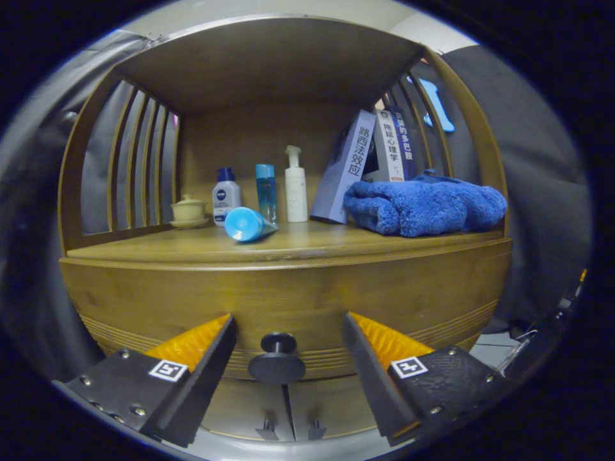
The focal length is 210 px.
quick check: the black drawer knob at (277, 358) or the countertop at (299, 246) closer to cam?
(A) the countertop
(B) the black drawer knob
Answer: (B)
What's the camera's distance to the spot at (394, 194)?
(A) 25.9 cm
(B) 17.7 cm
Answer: (B)
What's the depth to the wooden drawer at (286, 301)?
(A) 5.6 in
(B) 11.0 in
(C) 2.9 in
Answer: (A)
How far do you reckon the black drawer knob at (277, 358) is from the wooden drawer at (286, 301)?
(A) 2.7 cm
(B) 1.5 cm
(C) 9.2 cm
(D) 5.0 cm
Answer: (D)
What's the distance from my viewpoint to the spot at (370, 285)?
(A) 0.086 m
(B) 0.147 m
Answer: (B)
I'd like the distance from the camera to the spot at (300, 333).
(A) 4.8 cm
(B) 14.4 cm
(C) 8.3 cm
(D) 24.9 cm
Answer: (B)
